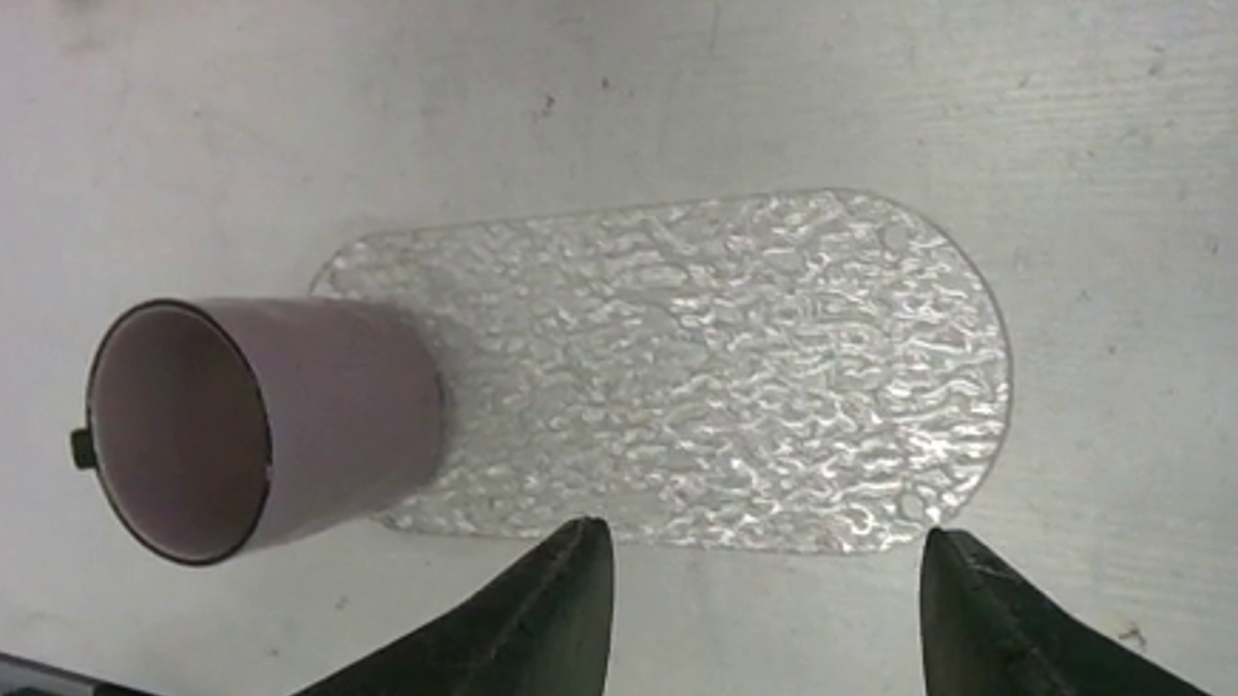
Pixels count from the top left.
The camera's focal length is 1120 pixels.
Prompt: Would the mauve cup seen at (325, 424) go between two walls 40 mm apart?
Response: no

